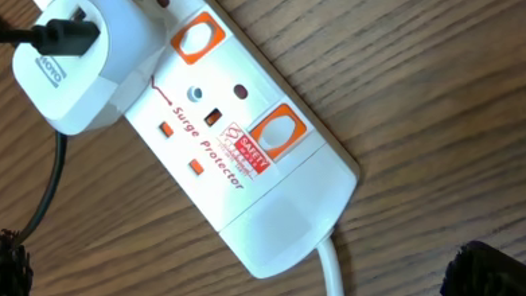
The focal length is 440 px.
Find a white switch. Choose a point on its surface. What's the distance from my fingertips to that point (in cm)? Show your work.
Where the fingertips would meet: at (246, 263), depth ≈ 9.5 cm
White switch: at (276, 133), depth ≈ 18.7 cm
Forward = object depth - fingertip depth = 18.7 - 9.5 = 9.2 cm
Right of the fingertips ≈ 1.2 cm
Down from the fingertips ≈ -2.2 cm
Distance = sqrt(forward^2 + right^2 + down^2) = sqrt(9.2^2 + 1.2^2 + (-2.2)^2) = 9.5 cm
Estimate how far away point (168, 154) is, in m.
0.202
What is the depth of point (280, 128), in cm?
18.7
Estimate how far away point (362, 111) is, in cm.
19.7
